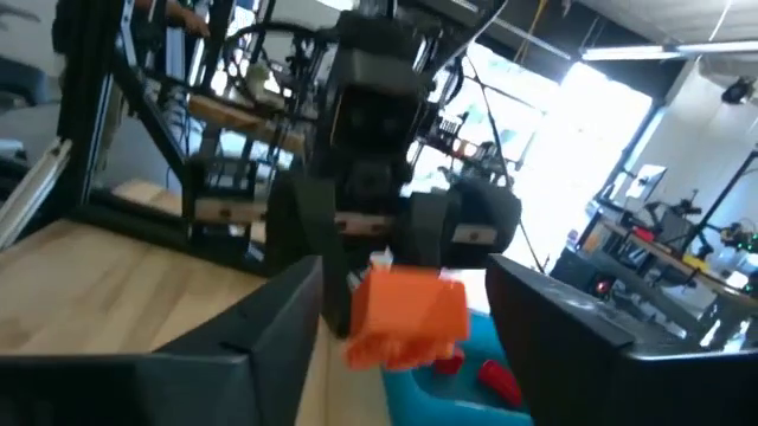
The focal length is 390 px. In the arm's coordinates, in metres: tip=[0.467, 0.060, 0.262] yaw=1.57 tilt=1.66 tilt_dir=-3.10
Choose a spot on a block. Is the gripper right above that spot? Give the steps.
Block: pixel (408, 314)
Going straight down, the gripper lands at: (398, 308)
Offset right in the image ≈ 0.003 m
Offset up in the image ≈ 0.000 m
Image right, in the arm's axes = (cos(yaw), sin(yaw)) = (cos(1.57), sin(1.57)) = (0.001, 1.000)
Image up, in the arm's axes = (-sin(yaw), cos(yaw)) = (-1.000, 0.001)
Move = offset right × image right + offset up × image up = 0.003 × (0.001, 1.000) + 0.000 × (-1.000, 0.001) = (0.000, 0.003) m
Goal = tip + move = (0.467, 0.060) + (0.000, 0.003) = (0.467, 0.063) m
Length of the move = √(0.000² + 0.003²) = 0.003 m
Lined up (within 0.02 m)? 0.003 < 0.02, so yes
